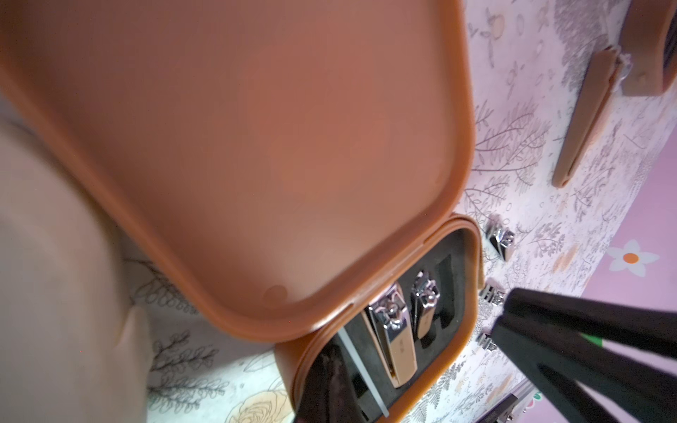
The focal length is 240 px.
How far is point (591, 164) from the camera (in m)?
0.219
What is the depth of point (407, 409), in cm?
12.7
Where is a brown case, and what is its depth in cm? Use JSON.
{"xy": [264, 131], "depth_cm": 5.9}
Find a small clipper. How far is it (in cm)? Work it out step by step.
Pixel: (424, 289)
Endpoints: (414, 330), (430, 277)
Size in pixels = sqrt((430 - 414)**2 + (330 - 277)**2) = 55 px
Real size ~ 2.6 cm
Distance = focal length * real size / size in pixels = 240 * 2.6 / 55 = 11.3 cm
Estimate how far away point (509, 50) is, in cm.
10.7
